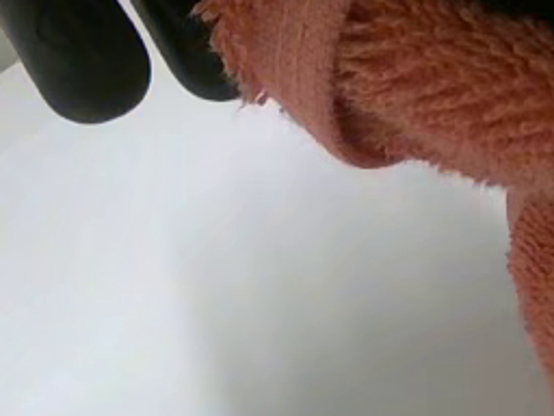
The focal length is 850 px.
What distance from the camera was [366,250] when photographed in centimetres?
26.1

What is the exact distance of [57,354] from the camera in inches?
12.60

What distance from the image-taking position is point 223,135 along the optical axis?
14.42 inches

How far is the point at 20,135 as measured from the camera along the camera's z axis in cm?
51.0

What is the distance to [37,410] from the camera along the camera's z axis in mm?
304

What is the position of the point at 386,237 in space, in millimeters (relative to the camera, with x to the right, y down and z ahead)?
(33, 8, 260)

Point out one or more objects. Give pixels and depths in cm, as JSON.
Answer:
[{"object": "bench", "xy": [167, 404], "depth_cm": 26.6}]

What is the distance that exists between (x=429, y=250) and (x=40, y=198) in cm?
24.3

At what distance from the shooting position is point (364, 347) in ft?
0.769

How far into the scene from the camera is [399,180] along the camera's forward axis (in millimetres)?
278

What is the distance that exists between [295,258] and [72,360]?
92mm

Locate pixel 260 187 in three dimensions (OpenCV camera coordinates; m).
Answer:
(-0.006, -0.008, 0.320)

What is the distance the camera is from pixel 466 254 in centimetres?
23.6

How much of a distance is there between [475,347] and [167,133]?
224 millimetres

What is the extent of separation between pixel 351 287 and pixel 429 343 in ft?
0.127
